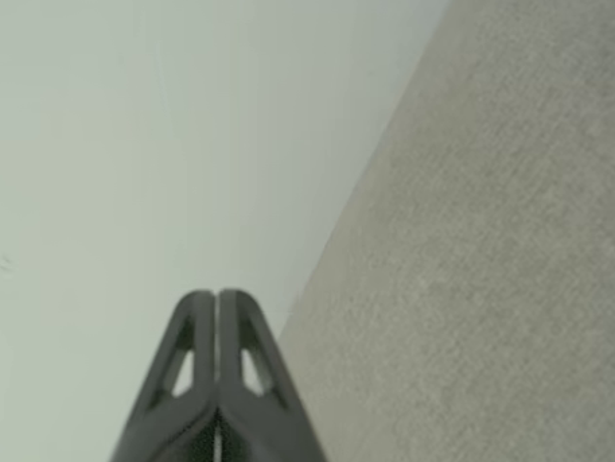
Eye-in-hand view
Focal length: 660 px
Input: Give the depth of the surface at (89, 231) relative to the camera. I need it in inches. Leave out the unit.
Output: 25.7
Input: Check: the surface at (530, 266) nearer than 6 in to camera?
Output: nope
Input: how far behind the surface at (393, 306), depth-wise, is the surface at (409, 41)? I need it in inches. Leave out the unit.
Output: 11.1
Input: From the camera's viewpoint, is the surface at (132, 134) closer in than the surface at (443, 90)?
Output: nope
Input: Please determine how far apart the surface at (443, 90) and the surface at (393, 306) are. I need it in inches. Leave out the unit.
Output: 4.5
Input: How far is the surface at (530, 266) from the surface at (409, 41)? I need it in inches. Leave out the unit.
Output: 16.3
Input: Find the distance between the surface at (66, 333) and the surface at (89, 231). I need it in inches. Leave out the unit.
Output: 5.3
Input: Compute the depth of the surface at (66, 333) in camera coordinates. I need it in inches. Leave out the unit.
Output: 27.8
